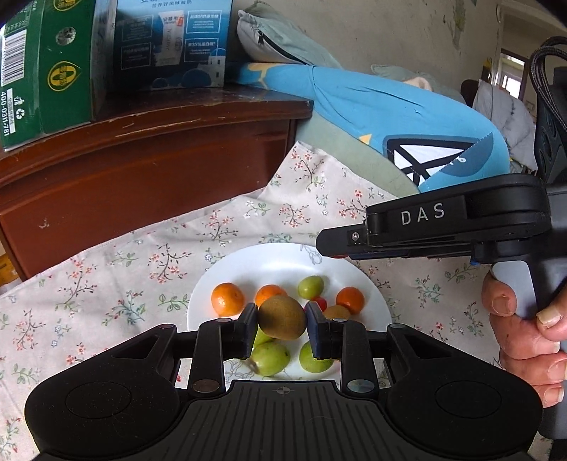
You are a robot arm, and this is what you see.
In this image, the depth of the point at (159, 379) is roughly 5.9 centimetres.
The point at (366, 341) is farther from the camera than the point at (443, 366) by 2.3 centimetres.
The picture puts the point at (193, 238) at a depth of 32.9 centimetres.
As the crow flies, the point at (366, 341) to the point at (172, 301) is 22.7 centimetres.
In camera coordinates, the point at (138, 227) has a depth of 31.7 centimetres.
Measured from the camera, the closer of the point at (267, 309) and the point at (172, 301) is the point at (267, 309).
